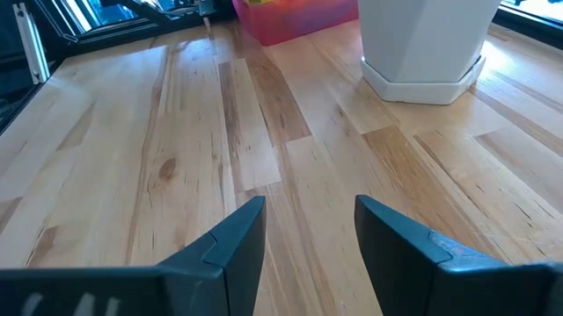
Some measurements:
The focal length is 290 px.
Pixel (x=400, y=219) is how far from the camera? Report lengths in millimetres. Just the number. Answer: 82
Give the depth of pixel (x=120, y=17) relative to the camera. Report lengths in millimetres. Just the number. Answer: 645
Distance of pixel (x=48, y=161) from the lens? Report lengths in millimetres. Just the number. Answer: 330
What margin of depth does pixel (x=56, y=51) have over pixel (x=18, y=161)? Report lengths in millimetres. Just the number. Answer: 228
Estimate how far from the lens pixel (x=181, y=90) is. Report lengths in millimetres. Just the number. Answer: 409
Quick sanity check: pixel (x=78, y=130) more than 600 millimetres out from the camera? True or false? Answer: False.
